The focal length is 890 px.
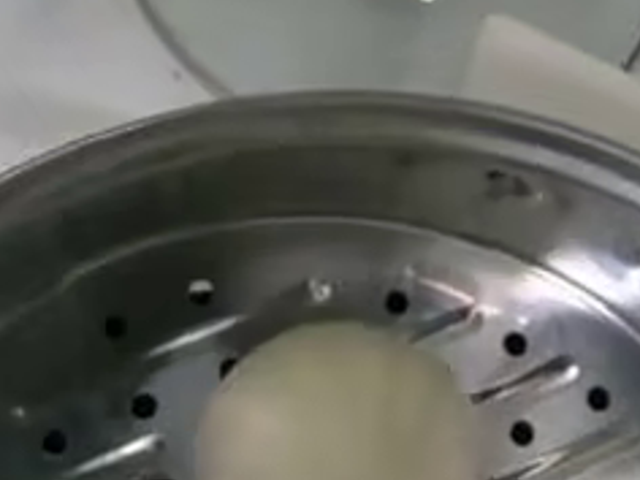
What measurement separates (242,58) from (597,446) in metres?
0.24

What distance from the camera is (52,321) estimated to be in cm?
24.2

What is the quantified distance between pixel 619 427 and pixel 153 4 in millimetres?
282

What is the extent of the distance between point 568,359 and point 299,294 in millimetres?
80

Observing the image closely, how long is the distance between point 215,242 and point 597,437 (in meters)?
0.12

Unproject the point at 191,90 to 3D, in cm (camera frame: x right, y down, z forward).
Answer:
(-6.0, -6.8, 41.0)

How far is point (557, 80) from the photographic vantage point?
0.43 metres

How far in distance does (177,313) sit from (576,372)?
0.381 feet

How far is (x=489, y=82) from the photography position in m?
0.43

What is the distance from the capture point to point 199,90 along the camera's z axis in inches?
16.19

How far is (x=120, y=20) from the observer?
0.41m

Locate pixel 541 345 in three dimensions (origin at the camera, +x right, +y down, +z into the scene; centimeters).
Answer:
(6.4, 3.1, 25.8)

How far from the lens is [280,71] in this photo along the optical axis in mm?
418

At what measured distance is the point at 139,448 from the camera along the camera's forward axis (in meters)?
0.24

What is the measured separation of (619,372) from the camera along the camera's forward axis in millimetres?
258

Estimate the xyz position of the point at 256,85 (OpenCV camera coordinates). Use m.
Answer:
(-0.030, -0.071, 0.416)

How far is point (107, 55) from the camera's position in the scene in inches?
16.03

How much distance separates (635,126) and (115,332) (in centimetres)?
29.3
